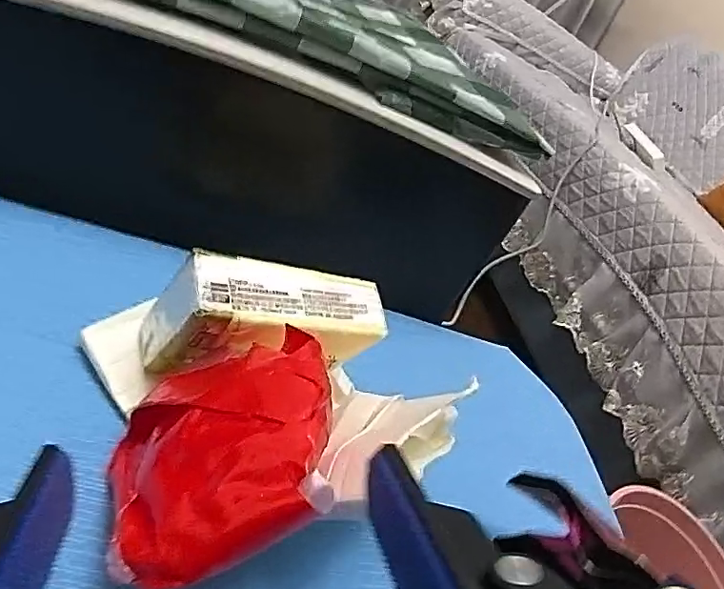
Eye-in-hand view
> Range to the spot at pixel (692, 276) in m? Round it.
Estimated at 0.74 m.
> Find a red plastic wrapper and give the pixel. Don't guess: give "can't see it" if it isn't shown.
(222, 464)
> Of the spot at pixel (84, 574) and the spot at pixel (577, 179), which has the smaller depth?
the spot at pixel (84, 574)
